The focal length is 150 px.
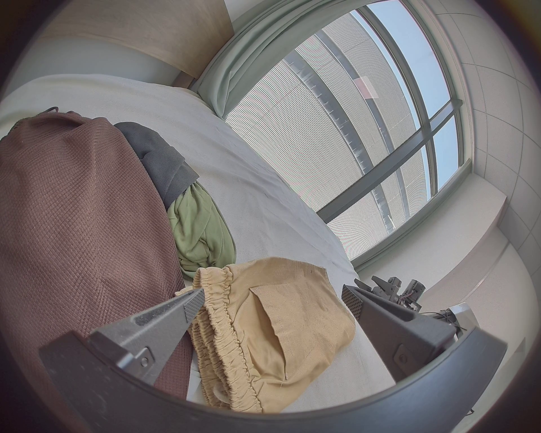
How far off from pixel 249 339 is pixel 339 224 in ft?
5.242

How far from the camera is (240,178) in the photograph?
1.391 ft

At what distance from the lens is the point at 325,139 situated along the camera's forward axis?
1.062m

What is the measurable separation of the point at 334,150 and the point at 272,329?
1.328 meters

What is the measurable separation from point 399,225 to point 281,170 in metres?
1.806

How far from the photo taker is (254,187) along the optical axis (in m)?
0.476

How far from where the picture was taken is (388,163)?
115.9cm

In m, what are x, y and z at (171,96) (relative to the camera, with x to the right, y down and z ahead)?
(-0.379, -0.463, 0.392)

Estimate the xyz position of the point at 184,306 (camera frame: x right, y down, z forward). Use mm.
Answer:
(-47, 49, 64)

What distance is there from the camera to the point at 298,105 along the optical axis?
88.6 centimetres

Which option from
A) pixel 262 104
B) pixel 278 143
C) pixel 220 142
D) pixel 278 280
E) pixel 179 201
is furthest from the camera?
pixel 278 143

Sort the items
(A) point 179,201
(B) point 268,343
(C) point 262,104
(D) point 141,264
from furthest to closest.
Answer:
(C) point 262,104
(A) point 179,201
(B) point 268,343
(D) point 141,264

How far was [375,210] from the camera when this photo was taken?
143.9 cm

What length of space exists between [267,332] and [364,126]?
1.516 m

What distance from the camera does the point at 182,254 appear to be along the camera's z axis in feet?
0.474

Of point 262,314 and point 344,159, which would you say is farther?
point 344,159

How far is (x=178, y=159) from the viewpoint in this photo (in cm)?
18.4

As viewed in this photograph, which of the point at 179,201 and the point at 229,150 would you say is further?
the point at 229,150

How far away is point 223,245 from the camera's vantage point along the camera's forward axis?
18.7 cm

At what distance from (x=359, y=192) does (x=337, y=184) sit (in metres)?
0.233

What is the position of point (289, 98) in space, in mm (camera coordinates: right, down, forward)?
(135, -835, 849)

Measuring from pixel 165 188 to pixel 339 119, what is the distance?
1.314 metres

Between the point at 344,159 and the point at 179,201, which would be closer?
the point at 179,201
